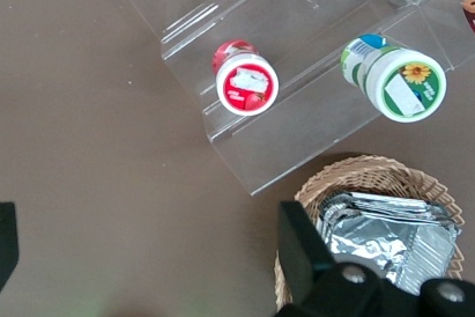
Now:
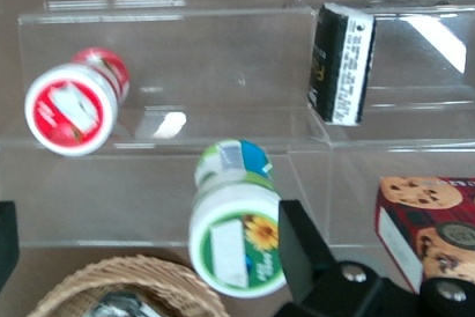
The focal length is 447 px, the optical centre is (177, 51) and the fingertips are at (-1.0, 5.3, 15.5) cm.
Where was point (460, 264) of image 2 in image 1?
out of view
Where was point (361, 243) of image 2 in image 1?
out of view
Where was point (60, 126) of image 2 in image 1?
[248, 98]
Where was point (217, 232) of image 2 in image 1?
[389, 88]
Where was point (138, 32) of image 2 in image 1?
[242, 16]
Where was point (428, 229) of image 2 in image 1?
out of view
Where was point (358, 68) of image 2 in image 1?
out of view
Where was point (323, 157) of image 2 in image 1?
[415, 15]
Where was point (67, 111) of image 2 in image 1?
[247, 86]
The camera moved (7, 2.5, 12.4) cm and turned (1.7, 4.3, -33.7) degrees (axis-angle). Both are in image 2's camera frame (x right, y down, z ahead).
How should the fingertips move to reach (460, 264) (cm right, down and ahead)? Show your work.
Match in image 1: out of view, so can't triangulate
Depth ≈ 21.3 cm
Right of the camera ≈ 13.7 cm
Down from the camera ≈ 10.3 cm
Offset = (right, down, depth) - fingertips = (13.7, 10.3, 21.3) - (-1.0, 5.3, 15.5) = (14.7, 5.0, 5.8) cm
Would closing now pinch that exact spot? no
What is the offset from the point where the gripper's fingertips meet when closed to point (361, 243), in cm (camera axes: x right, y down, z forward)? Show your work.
Match in image 1: out of view, so can't triangulate
Depth ≈ 30.4 cm
Right of the camera ≈ 12.6 cm
Down from the camera ≈ 13.2 cm
Offset = (right, down, depth) - fingertips = (12.6, 13.2, 30.4) - (-1.0, 5.3, 15.5) = (13.6, 7.9, 14.9) cm
Would closing now pinch that exact spot? no
